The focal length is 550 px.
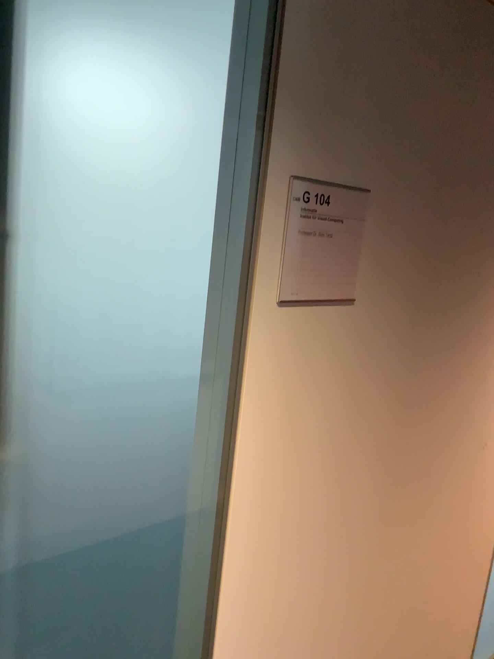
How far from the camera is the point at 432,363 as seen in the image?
4.47 ft

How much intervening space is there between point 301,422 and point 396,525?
55cm

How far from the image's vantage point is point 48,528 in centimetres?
86

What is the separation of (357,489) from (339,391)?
27cm

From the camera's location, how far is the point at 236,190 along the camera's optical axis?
2.94 feet

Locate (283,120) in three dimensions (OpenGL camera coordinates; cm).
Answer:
(6, 32, -88)

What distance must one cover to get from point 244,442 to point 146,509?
0.22 meters

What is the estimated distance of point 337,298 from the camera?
3.45ft

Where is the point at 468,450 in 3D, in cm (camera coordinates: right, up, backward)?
(65, -37, -159)

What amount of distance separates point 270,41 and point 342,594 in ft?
3.87

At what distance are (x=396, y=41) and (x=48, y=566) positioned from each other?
110 cm

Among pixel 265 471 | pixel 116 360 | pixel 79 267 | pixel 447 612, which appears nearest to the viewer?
pixel 79 267

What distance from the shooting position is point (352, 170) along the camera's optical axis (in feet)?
3.33

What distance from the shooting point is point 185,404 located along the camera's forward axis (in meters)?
1.00

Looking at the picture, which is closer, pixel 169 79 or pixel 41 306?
pixel 41 306

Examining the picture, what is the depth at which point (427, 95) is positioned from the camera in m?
1.13

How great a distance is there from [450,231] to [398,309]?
246 millimetres

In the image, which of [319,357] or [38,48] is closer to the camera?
[38,48]

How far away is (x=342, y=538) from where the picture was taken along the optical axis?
1242 mm

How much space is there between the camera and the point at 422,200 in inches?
46.9

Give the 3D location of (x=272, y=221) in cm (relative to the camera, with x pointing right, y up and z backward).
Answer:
(4, 17, -91)

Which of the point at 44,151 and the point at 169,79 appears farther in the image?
the point at 169,79

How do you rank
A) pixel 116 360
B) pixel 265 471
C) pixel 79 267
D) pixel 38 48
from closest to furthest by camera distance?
pixel 38 48 < pixel 79 267 < pixel 116 360 < pixel 265 471
